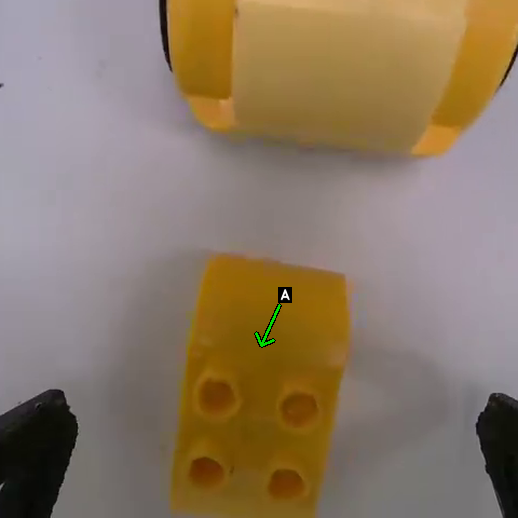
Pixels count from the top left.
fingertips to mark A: 2.2 centimetres
